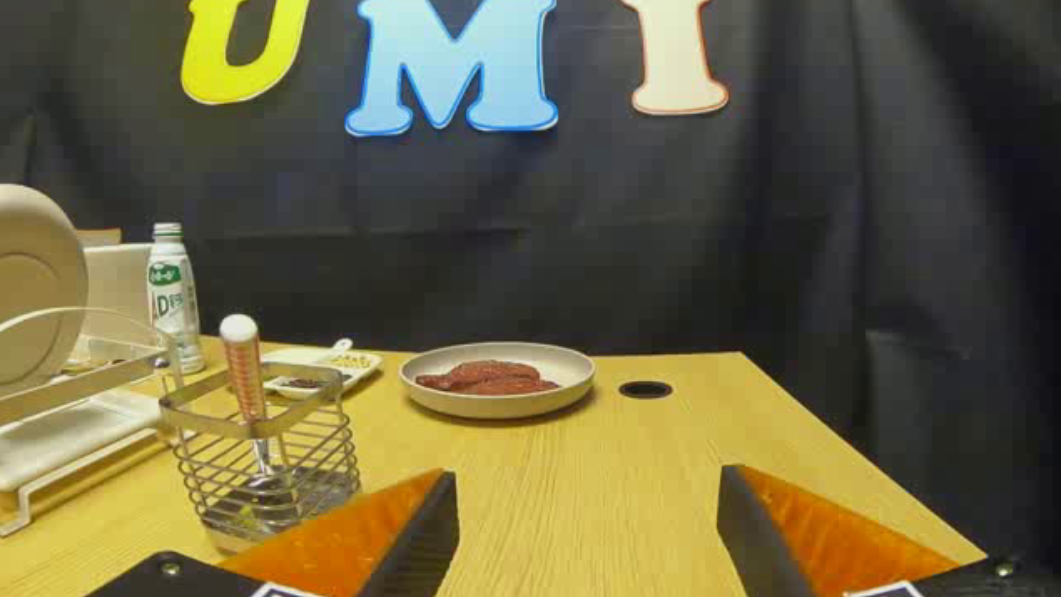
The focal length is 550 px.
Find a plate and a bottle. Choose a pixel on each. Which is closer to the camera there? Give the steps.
Plate: pixel (565, 367), depth ≈ 55.9 cm
Bottle: pixel (172, 295), depth ≈ 49.5 cm
Depths: 49.5 < 55.9
Closer: bottle
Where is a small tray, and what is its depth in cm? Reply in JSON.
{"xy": [358, 367], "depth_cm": 55.7}
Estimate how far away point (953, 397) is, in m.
0.626
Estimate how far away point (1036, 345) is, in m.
0.499
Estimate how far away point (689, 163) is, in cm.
87.5
